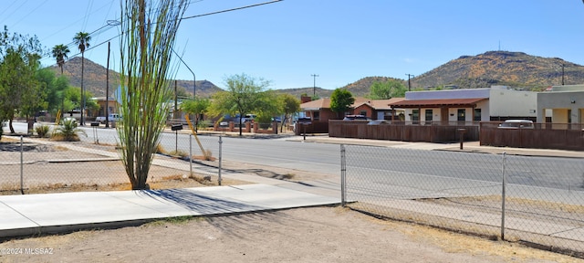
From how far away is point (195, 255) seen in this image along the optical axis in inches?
274

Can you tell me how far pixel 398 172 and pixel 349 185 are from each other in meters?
4.16

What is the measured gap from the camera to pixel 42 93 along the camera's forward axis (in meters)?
36.6

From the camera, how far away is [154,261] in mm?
6629

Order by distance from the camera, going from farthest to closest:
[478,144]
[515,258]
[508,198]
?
1. [478,144]
2. [508,198]
3. [515,258]

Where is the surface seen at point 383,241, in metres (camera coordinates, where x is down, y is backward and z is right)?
(1.55, -7.91, 1.29)

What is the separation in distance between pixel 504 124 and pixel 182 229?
103 ft

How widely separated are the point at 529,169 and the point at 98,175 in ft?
48.5

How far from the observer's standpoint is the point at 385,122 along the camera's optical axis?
144 ft

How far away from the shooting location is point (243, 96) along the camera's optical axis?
2066 inches

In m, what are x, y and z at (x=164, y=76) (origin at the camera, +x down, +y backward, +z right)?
(-1.27, -12.96, -2.93)

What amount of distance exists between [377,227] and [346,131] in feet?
122

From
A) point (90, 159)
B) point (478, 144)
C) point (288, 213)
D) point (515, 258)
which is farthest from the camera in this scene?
point (478, 144)

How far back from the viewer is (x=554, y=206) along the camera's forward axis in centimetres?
1124

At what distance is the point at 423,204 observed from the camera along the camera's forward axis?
37.7 feet

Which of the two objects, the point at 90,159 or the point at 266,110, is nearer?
the point at 90,159

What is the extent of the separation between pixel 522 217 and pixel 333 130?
3731 cm

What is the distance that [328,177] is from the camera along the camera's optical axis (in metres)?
16.5

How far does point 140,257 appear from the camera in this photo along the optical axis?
683 centimetres

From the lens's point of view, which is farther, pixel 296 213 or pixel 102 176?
pixel 102 176

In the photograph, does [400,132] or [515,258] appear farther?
[400,132]

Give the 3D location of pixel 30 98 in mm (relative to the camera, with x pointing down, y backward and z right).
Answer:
(-2023, -34188, -15878)

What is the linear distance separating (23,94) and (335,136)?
2382 cm
